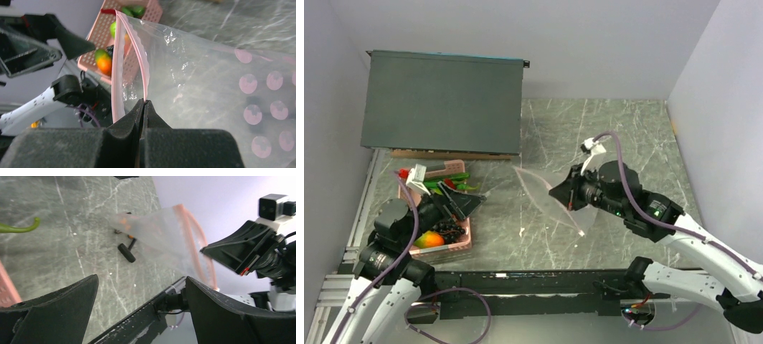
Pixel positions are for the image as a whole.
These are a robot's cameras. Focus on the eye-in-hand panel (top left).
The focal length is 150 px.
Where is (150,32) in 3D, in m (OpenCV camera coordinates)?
(0.001, -0.156, 0.468)

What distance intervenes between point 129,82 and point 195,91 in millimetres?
186

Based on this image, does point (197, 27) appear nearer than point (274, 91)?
No

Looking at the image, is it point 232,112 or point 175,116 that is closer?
point 232,112

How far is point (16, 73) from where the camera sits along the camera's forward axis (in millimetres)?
222

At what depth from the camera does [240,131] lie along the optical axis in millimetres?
325

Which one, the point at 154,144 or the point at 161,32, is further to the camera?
the point at 161,32

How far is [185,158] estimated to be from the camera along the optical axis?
0.029 meters

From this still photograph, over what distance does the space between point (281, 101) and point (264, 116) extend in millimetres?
44

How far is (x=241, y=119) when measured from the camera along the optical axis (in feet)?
1.077

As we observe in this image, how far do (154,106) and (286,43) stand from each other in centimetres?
33.7

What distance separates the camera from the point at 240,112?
331 millimetres

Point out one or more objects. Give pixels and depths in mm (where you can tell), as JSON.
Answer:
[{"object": "pink zipper", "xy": [142, 59]}, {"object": "green apple", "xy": [112, 28]}, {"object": "green-orange mango", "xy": [103, 62], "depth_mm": 502}, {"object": "zip-top bag", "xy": [209, 80], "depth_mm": 379}]

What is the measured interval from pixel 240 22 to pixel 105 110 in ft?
1.551

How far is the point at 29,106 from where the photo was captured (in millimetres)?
447

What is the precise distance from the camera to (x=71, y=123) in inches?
24.14

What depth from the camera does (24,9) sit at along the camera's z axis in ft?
1.750

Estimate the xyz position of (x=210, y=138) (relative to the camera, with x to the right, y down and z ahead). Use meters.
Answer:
(0.013, 0.012, 0.032)
